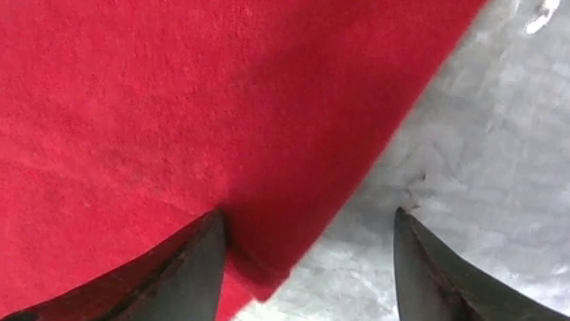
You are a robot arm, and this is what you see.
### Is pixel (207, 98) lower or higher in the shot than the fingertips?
higher

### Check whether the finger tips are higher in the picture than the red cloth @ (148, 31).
no

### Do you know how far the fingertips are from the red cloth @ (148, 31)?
6.5 cm

